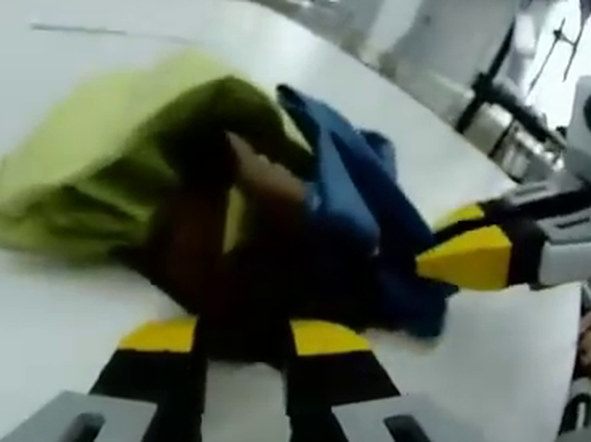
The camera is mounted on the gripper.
Where along the depth axis is point (353, 74), counting from the camera? 24.4 in
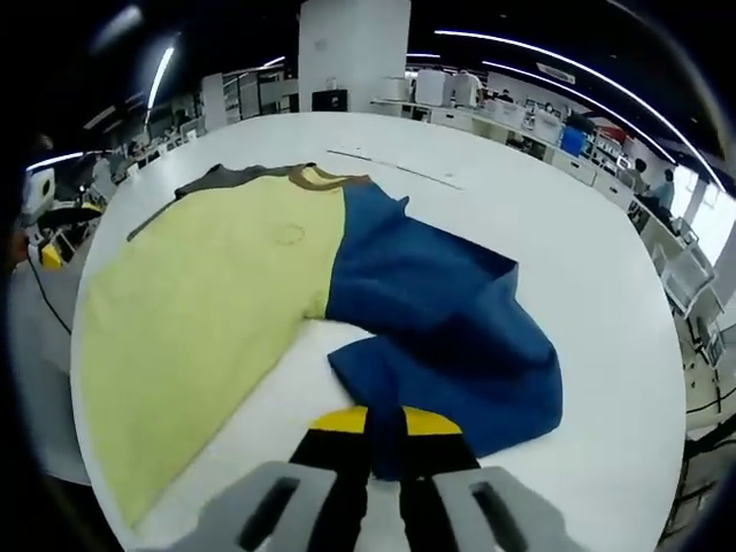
Where along the depth axis is point (550, 257), counting from the camera? 8.9 in
